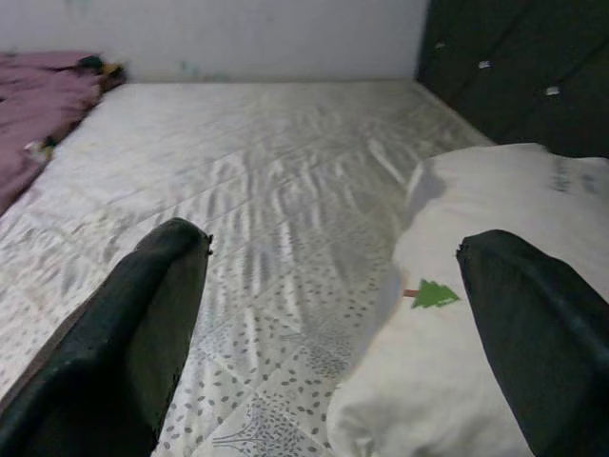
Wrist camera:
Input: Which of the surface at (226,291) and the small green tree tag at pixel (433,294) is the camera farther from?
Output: The surface at (226,291).
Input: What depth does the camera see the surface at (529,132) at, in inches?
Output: About 35.2 inches.
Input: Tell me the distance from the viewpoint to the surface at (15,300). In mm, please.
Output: About 547 millimetres.
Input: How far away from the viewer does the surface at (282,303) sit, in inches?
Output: About 21.8 inches.
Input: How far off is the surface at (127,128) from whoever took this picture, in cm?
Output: About 102.7 centimetres.
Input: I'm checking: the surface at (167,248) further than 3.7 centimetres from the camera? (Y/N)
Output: Y.
